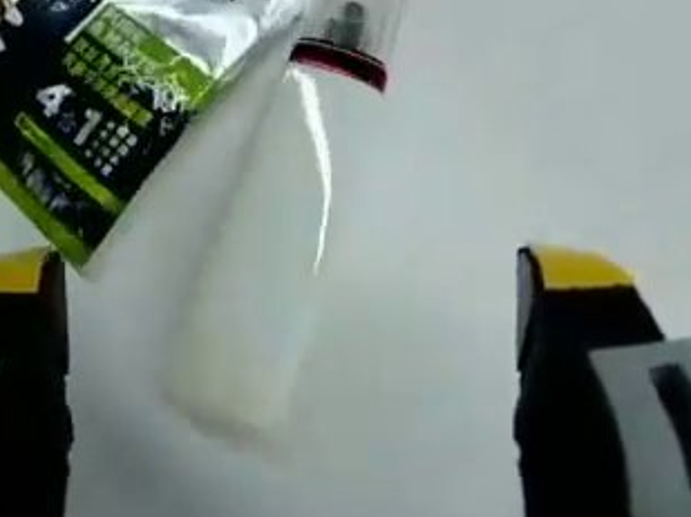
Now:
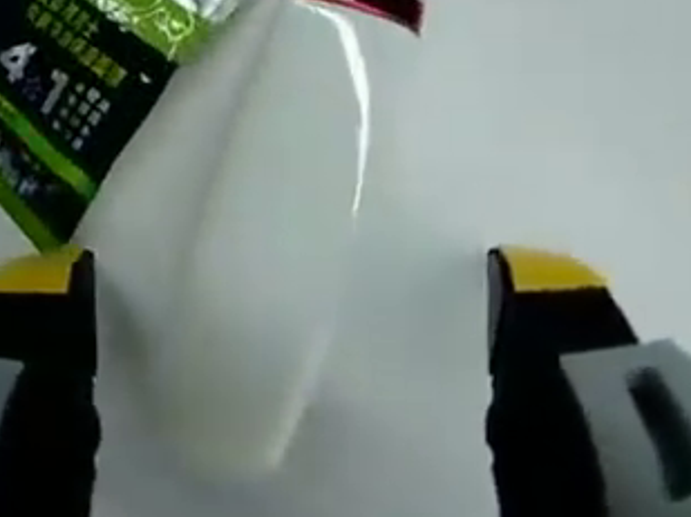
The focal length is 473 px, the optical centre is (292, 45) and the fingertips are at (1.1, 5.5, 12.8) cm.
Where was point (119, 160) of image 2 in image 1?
[143, 186]
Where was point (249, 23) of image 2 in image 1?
[252, 84]
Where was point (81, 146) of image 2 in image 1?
[110, 172]
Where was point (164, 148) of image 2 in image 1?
[182, 179]
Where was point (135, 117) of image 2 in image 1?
[158, 152]
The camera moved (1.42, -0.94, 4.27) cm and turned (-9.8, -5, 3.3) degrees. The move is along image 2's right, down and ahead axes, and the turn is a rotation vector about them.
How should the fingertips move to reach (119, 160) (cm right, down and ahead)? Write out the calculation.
In image 1: (143, 186)
Lens distortion: large, but it has little effect on this depth
Without the rotation = (143, 186) rotated by (9.8, 5, -3.3) degrees = (197, 106)
Shift in x = 197 - 119 = 78 px
Pixels from centre = 197 - 292 = -95 px
Depth = (focal length * move right - pixels from centre * move ahead) / shift = (473 * 1.42 - (-95) * 4.27) / 78 = (671.66 - (-405.65)) / 78 = 1077.31 / 78 = 13.8 cm
Right of the camera: about -5.4 cm
Down from the camera: about 3.6 cm
From the fingertips = (right, down, depth) - fingertips = (-5.4, 3.6, 13.8) - (1.1, 5.5, 12.8) = (-6.5, -1.9, 1.0) cm
Would closing now pinch that exact spot? no
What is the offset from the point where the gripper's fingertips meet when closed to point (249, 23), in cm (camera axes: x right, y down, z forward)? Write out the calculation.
In image 1: (252, 84)
Lens distortion: small
Without the rotation = (252, 84) rotated by (9.8, 5, -3.3) degrees = (293, 4)
Shift in x = 293 - 249 = 44 px
Pixels from centre = 293 - 292 = 1 px
Depth = (focal length * move right - pixels from centre * move ahead) / shift = (473 * 1.42 - 1 * 4.27) / 44 = (671.66 - 4.27) / 44 = 667.39 / 44 = 15.2 cm
Right of the camera = (x - centre x) * depth / focal length = (249 - 292) * 15.2 / 473 = -1.4 cm
Down from the camera = (y - centre y) * depth / focal length = (23 - 45) * 15.2 / 473 = -0.7 cm
From the fingertips = (right, down, depth) - fingertips = (-1.4, -0.7, 15.2) - (1.1, 5.5, 12.8) = (-2.5, -6.2, 2.4) cm
Would closing now pinch that exact spot? no
